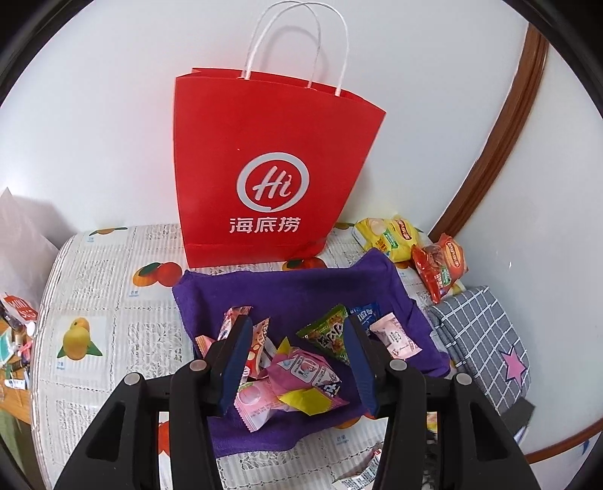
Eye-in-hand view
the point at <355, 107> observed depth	7.7 in.
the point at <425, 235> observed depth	23.7 in.
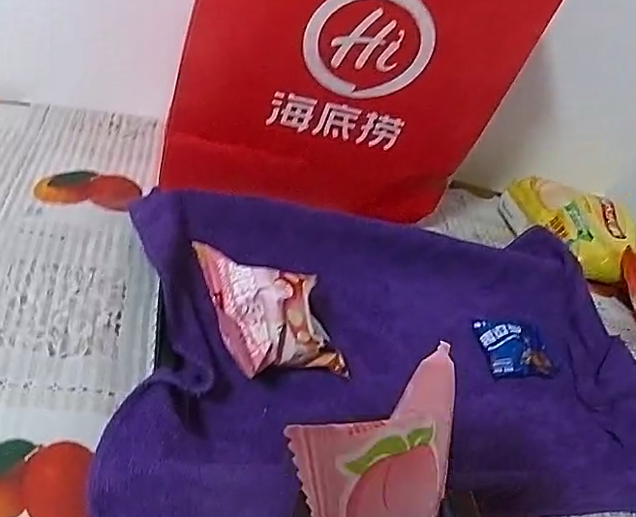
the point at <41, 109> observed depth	18.7 in.
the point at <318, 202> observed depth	18.1 in.
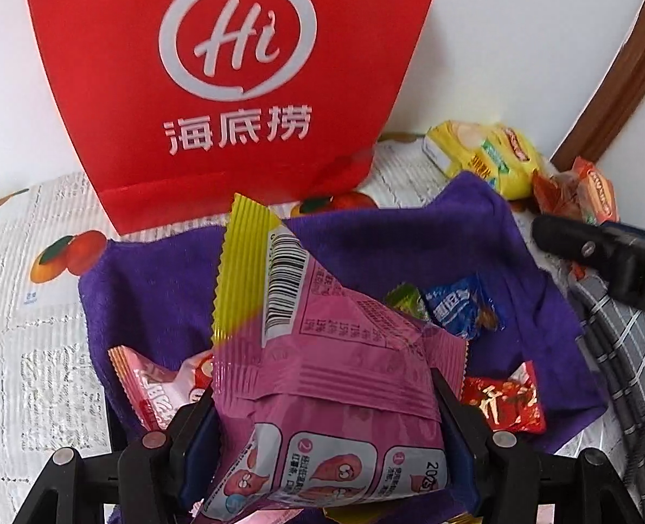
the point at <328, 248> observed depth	9.4 in.
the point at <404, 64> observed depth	7.3 in.
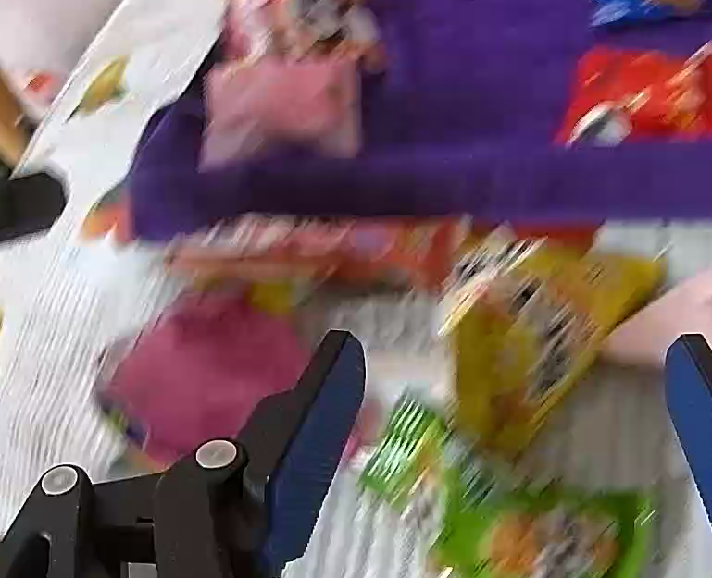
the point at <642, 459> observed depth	6.0 in.
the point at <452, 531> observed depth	5.1 in.
